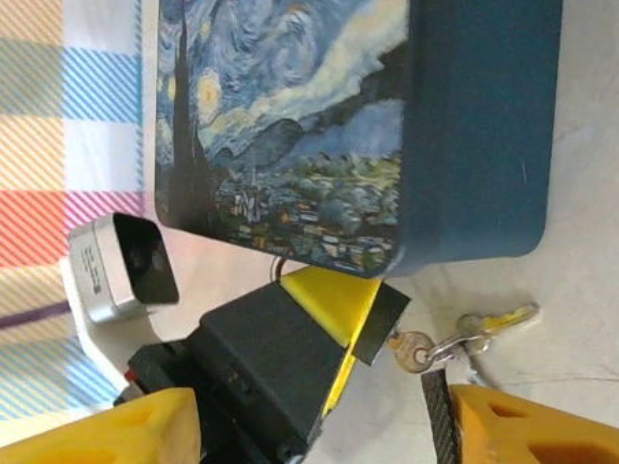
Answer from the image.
Would a rule saying the gripper must be to the left of the keys seen at column 467, row 337, in the camera's view, be satisfied?
yes

From the wrist camera's view, if the gripper slides right, is it moving away from or toward the keys seen at column 467, row 337?
toward

